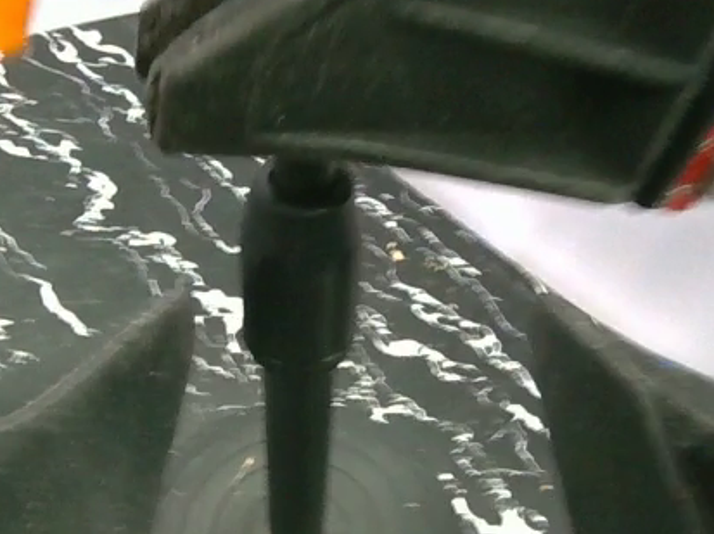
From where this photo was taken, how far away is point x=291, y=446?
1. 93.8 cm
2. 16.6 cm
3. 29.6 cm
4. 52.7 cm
2
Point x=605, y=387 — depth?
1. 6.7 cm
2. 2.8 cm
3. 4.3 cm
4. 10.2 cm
4
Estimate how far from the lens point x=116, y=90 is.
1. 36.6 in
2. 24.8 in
2
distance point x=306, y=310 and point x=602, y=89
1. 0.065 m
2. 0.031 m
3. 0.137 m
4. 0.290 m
1
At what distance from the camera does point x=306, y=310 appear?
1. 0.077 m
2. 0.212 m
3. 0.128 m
3
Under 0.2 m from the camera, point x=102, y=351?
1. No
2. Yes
2
